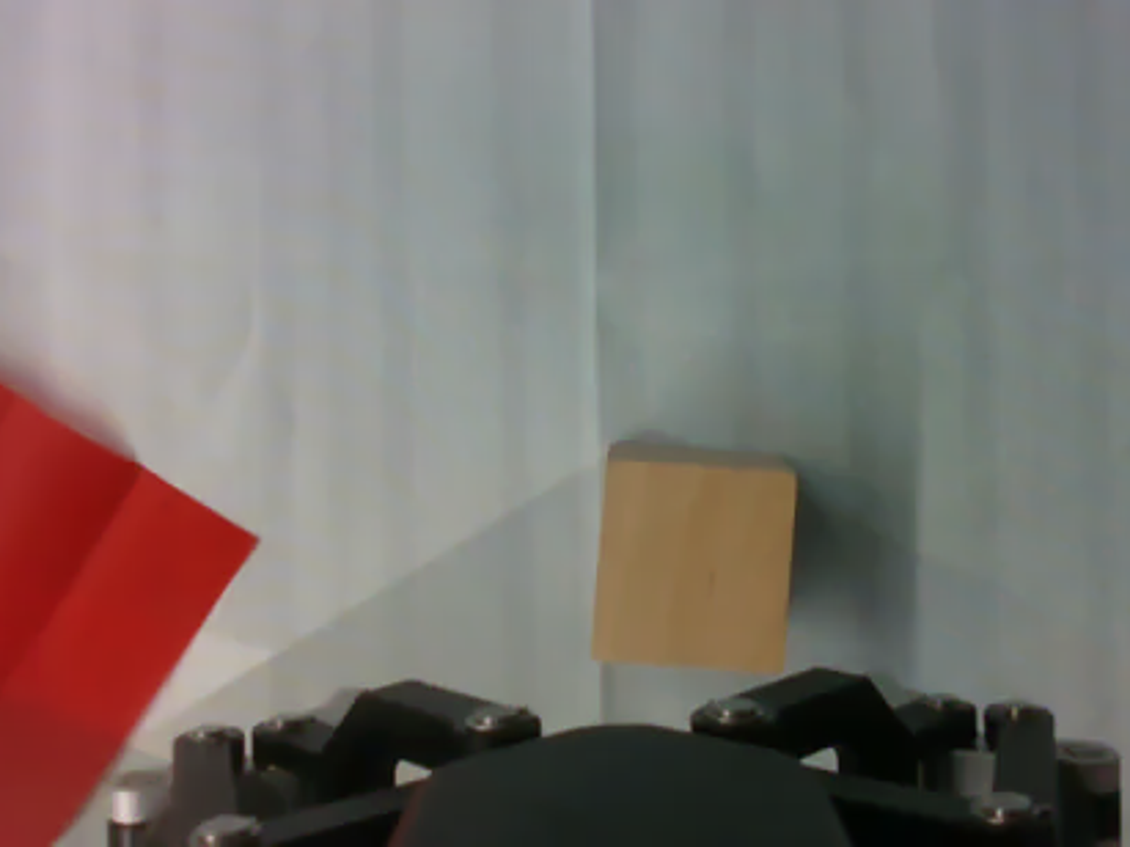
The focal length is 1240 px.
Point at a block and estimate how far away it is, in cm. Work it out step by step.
Position in the image: (699, 504)
Endpoints: (687, 667), (703, 451)
Span in the image = sqrt((703 - 687)^2 + (667 - 451)^2) = 217 px
Real span ≈ 6.4 cm
Depth = focal length * real span / span in the image = 1240 * 6.4 / 217 = 36.6 cm
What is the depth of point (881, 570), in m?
0.427
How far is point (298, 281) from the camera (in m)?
0.423
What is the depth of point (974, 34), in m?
0.428
